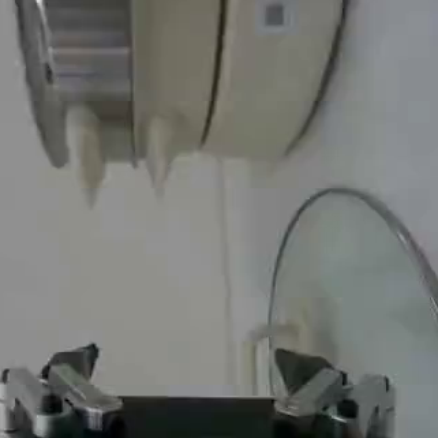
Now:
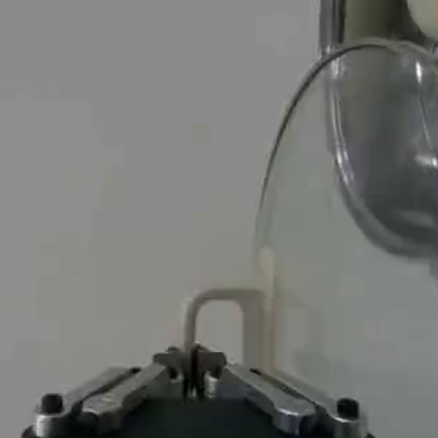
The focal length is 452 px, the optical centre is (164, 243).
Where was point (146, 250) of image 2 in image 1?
out of view
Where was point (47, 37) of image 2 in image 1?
out of view
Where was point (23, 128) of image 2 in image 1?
out of view
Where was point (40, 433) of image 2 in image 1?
on the gripper
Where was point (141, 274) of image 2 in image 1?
out of view
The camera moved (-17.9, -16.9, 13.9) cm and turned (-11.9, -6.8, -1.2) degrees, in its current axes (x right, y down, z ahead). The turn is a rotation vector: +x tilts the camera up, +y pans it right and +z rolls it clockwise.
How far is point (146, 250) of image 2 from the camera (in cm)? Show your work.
In image 1: out of view, so can't triangulate
Depth ~ 52.8 cm
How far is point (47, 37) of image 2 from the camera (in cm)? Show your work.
In image 1: out of view, so can't triangulate
Depth ~ 51.3 cm
